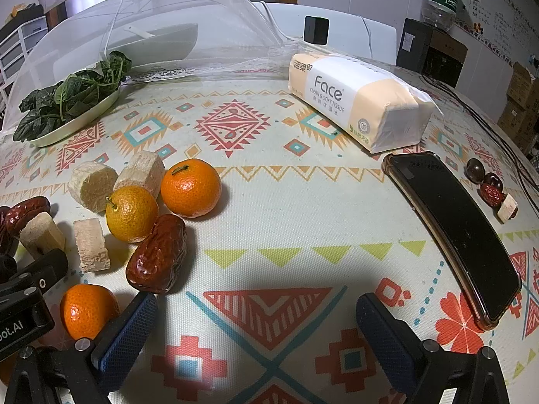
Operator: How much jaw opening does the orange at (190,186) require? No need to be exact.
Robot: 3cm
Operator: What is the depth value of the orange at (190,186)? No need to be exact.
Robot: 12cm
